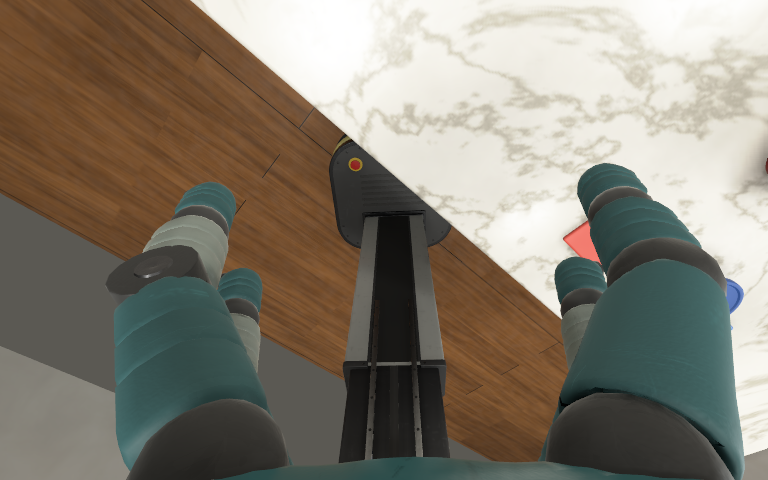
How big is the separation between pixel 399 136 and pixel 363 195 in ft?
2.602

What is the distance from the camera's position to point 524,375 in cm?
213.0

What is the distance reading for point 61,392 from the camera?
7.096 feet

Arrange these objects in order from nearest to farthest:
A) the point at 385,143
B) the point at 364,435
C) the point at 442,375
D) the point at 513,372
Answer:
the point at 385,143, the point at 364,435, the point at 442,375, the point at 513,372

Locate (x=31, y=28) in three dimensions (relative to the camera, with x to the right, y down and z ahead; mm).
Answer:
(-1218, -731, 1184)

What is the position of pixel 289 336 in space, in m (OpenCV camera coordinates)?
(-0.550, 0.561, 1.994)

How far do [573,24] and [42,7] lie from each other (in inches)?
65.09

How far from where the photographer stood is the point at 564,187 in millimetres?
468

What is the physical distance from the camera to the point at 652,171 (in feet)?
1.486

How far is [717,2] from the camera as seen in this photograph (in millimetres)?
354

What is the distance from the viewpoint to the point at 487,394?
224.6cm

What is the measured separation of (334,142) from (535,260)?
3.387 feet

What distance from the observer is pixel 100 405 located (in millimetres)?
2252

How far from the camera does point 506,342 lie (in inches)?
77.70

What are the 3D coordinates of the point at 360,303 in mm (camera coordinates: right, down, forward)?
(-59, 161, 868)

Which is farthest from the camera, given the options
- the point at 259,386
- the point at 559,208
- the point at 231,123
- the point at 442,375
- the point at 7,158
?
the point at 7,158

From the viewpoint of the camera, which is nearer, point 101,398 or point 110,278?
point 110,278

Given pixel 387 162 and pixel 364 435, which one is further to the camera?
pixel 364 435

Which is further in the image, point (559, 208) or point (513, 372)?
point (513, 372)

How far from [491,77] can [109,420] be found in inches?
117.50

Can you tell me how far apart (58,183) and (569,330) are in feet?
6.739

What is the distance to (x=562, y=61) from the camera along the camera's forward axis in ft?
1.268

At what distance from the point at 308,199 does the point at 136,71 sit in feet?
2.503
